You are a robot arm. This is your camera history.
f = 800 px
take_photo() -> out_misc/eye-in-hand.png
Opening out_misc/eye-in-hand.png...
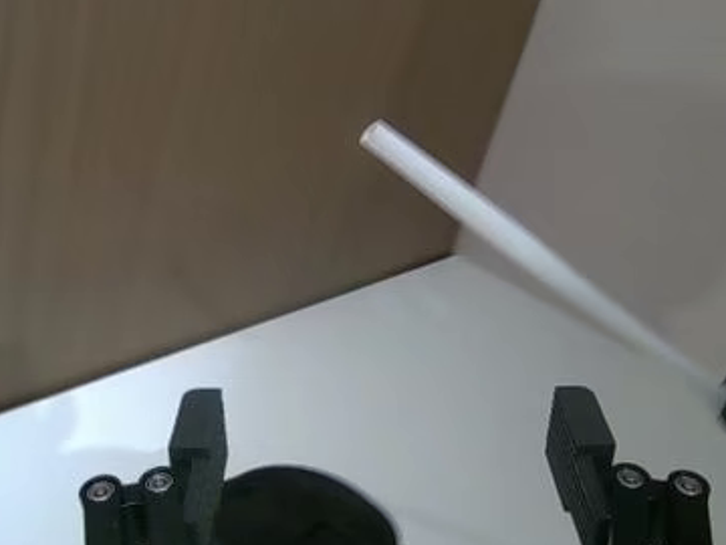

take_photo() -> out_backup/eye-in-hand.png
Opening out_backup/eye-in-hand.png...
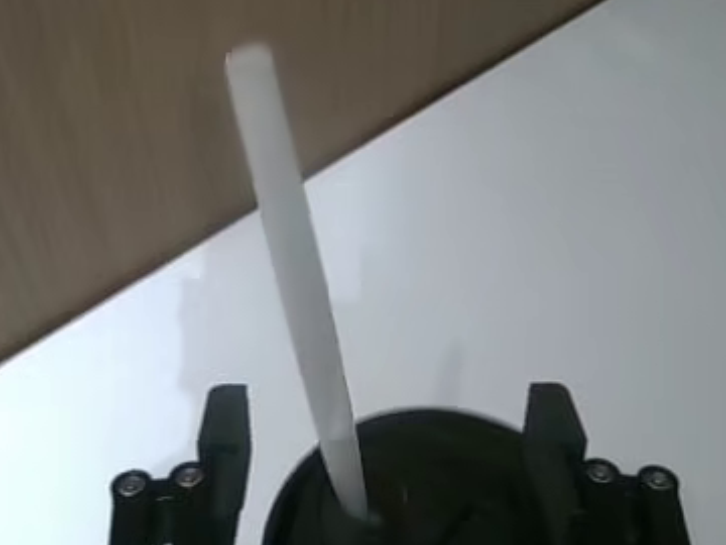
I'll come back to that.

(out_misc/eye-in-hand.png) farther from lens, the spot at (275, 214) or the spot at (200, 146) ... the spot at (275, 214)
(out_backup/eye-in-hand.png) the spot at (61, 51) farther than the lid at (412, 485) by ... 2.8 inches
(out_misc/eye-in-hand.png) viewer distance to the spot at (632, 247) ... 30.5 inches
